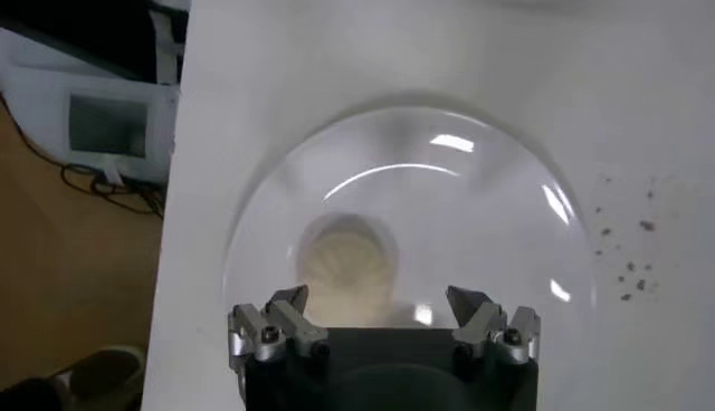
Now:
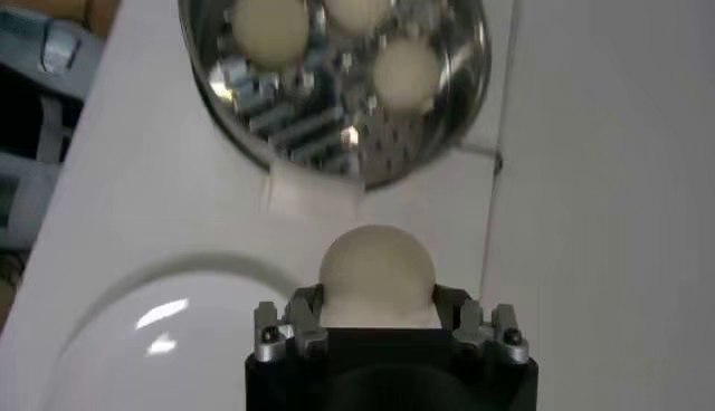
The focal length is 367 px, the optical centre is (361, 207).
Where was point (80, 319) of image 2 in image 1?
[244, 193]
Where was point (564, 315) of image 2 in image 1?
out of view
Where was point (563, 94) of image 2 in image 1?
out of view
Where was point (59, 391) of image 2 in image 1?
[238, 277]
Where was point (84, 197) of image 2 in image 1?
[222, 34]
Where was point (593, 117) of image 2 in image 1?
out of view
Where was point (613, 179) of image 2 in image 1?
out of view
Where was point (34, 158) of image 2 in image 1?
[155, 82]
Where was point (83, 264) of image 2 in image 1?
[235, 122]
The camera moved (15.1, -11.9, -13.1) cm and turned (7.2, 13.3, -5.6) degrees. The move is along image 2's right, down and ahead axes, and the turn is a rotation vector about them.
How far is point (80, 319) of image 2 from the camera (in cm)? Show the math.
Match in image 1: (244, 193)
Lens distortion: small
With the camera's turn undone = (244, 193) rotated by (-7.2, -13.3, 5.6) degrees = (140, 223)
Shift in y = 223 - 319 = -96 px
Pixels from centre = 223 - 207 = 16 px
Depth = (focal length * move down - pixels from centre * move ahead) / shift = (367 * (-11.9) - 16 * (-13.1)) / (-96) = (-4367.3 - (-209.6)) / (-96) = -4157.7 / (-96) = 43.3 cm
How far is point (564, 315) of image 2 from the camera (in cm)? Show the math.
Match in image 1: out of view, so can't triangulate
Estimated depth ≈ 43.7 cm
